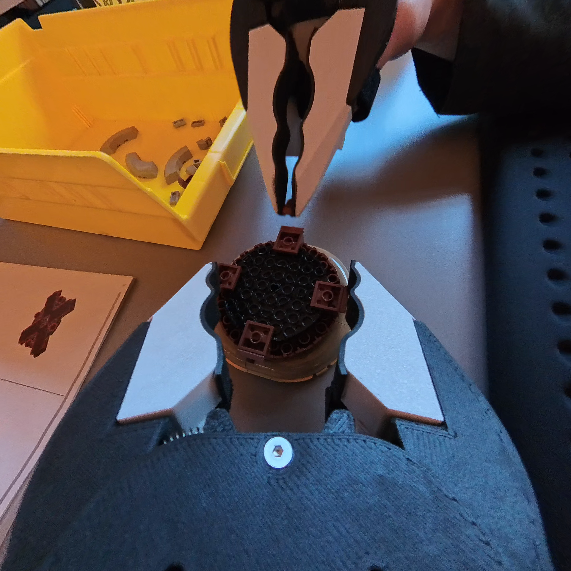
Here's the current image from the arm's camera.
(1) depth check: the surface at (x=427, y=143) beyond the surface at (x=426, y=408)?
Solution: yes
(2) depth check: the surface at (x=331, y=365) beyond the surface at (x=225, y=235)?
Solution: no
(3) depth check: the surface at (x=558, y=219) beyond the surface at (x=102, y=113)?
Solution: no
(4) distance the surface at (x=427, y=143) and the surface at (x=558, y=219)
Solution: around 128mm
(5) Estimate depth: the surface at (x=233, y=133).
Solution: around 199mm
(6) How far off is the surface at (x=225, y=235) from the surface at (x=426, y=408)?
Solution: around 196mm
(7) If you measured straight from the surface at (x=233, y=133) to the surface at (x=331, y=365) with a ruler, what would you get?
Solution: around 198mm
